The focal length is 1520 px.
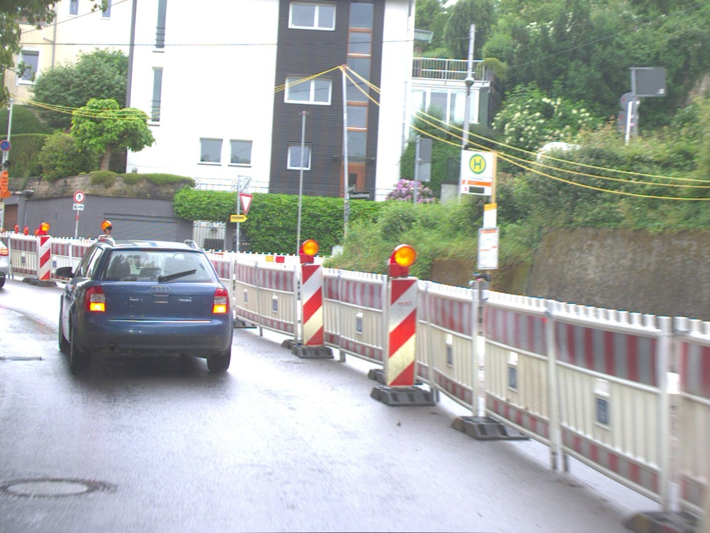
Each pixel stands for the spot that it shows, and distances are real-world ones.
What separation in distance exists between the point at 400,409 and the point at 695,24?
154ft

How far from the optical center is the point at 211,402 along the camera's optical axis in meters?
13.4

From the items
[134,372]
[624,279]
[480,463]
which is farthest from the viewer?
[624,279]

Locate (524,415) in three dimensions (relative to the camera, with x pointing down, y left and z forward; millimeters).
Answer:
(1071, -1226, 10971)

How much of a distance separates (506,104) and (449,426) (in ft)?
165

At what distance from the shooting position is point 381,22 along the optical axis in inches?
2244

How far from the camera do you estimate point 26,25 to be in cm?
1711

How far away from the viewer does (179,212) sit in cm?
5349

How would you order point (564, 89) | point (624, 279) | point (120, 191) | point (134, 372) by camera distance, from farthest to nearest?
point (564, 89)
point (120, 191)
point (624, 279)
point (134, 372)

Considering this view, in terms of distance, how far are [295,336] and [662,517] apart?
42.7ft

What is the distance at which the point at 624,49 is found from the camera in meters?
56.6

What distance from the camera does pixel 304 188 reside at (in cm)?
5632

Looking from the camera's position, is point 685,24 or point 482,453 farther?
point 685,24

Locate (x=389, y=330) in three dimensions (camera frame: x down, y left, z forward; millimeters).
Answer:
(687, -379, 16526)

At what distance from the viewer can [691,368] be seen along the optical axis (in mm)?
7699

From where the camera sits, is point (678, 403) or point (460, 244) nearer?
point (678, 403)

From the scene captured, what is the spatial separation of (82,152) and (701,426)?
162 feet

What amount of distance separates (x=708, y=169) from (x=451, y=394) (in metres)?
14.8

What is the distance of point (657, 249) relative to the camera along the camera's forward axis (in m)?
27.9

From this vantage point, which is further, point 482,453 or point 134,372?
point 134,372

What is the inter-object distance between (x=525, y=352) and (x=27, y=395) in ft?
16.0

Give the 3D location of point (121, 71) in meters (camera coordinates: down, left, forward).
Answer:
(-8.74, 10.52, 68.48)

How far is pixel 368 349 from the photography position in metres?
17.5
